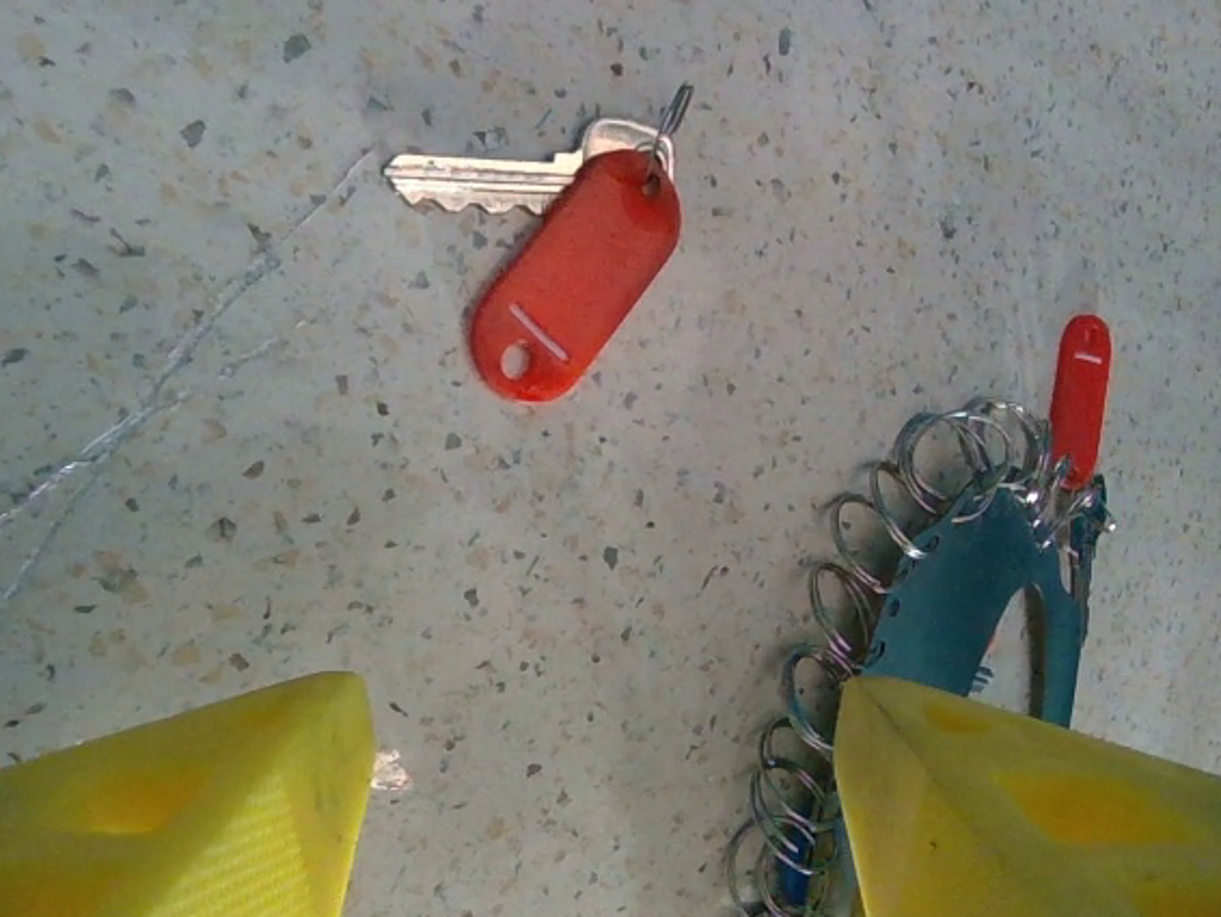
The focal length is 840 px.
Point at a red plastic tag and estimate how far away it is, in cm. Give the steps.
Position in the image: (1088, 346)
Opposite edges: (1067, 486), (1091, 315)
Size in pixels = √((1091 − 1067)² + (486 − 315)²) = 173 px
Actual size ≈ 4.9 cm
Distance from the camera = focal length × actual size ÷ size in pixels = 840 × 4.9 ÷ 173 = 23.8 cm
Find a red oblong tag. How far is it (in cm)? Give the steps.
Position in the image: (555, 307)
Opposite edges: (493, 386), (654, 175)
Size in pixels = √((654 − 493)² + (386 − 175)²) = 265 px
Actual size ≈ 4.6 cm
Distance from the camera = focal length × actual size ÷ size in pixels = 840 × 4.6 ÷ 265 = 14.6 cm
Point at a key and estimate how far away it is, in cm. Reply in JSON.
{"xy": [497, 184], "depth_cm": 13.2}
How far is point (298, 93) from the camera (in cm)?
11.6
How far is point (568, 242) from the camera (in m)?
0.138
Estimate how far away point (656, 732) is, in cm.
16.4
